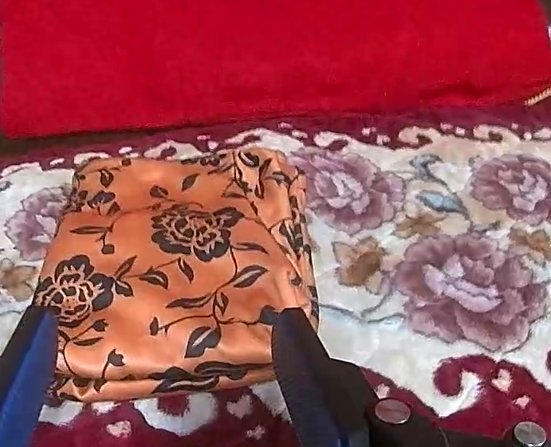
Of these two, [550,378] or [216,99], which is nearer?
[550,378]

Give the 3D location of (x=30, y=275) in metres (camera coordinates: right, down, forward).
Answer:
(-0.241, 0.056, 0.447)

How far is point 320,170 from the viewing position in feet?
1.746

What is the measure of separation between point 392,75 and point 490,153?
0.177 metres

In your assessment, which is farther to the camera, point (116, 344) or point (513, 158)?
point (513, 158)

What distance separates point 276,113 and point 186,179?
237 millimetres

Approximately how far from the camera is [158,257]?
1.217 ft

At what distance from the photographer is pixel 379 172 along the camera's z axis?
1.757 feet

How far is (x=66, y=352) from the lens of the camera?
1.031 ft

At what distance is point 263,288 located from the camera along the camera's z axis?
1.125 ft

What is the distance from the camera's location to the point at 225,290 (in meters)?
0.347

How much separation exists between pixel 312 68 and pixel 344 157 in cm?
15.8

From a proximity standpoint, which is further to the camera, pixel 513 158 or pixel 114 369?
pixel 513 158

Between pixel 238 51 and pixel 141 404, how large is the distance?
1.580 ft

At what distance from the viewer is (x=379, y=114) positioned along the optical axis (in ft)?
2.095

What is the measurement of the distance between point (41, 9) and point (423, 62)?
56.0cm

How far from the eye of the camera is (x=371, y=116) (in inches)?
24.96

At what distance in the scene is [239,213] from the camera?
40.0 centimetres

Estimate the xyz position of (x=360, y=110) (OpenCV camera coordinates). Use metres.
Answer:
(0.119, -0.149, 0.648)

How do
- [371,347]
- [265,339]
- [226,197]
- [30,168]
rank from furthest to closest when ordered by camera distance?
[30,168] > [226,197] > [371,347] > [265,339]

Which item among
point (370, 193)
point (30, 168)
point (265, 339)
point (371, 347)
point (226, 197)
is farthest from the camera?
point (30, 168)

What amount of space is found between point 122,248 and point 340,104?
1.262 ft

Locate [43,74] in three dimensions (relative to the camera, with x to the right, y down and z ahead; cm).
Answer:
(-33.2, -21.8, 63.4)
